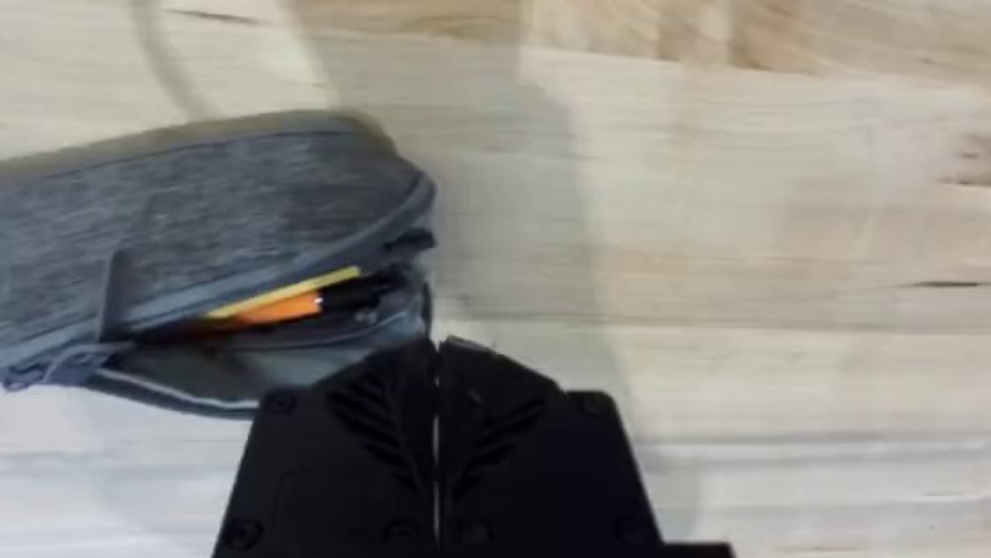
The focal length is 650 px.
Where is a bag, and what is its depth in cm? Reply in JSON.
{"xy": [41, 275], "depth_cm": 21.2}
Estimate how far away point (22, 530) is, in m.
0.380
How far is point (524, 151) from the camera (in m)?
0.297
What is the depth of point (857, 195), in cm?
33.1
